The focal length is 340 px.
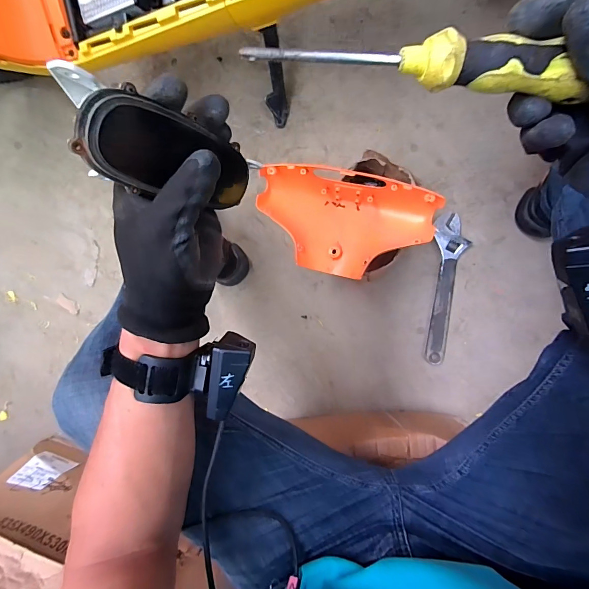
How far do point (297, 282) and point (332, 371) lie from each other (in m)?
0.215

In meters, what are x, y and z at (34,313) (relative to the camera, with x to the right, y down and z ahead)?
(-0.687, 0.050, 0.893)

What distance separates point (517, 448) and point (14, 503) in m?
0.921

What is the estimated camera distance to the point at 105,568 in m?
0.248

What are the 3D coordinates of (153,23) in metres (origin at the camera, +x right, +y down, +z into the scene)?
(-0.212, -0.409, 0.510)

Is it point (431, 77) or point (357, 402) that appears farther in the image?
point (357, 402)

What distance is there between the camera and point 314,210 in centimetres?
63.7

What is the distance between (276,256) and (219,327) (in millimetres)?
212

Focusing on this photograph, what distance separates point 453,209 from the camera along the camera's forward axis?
68.3 centimetres

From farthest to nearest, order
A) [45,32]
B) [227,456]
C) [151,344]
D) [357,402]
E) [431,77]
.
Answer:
[357,402] > [45,32] > [227,456] > [151,344] > [431,77]

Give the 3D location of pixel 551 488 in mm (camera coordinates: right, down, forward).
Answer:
(236, 178, 311)

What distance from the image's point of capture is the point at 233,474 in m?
0.355

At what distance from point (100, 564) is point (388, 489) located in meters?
0.310

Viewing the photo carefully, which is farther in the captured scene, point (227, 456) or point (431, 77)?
point (227, 456)

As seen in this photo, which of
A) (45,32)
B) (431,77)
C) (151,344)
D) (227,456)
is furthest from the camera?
(45,32)

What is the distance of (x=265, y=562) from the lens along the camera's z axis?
0.352 m

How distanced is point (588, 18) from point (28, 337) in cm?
115.8

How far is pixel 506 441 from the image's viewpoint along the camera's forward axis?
1.165ft

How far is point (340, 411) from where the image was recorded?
757 mm

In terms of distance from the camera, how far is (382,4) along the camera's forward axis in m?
0.670

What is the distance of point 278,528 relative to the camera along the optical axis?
359 millimetres

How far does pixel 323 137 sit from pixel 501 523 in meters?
0.686

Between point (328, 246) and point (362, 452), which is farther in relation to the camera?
point (328, 246)
